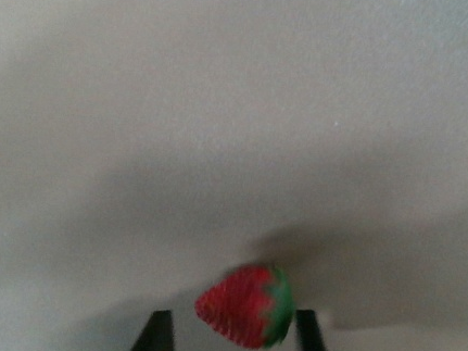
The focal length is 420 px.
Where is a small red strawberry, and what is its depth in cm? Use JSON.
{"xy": [250, 308], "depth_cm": 14.7}
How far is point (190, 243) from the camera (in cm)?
18.0
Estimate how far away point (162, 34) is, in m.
0.165
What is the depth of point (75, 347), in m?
0.208
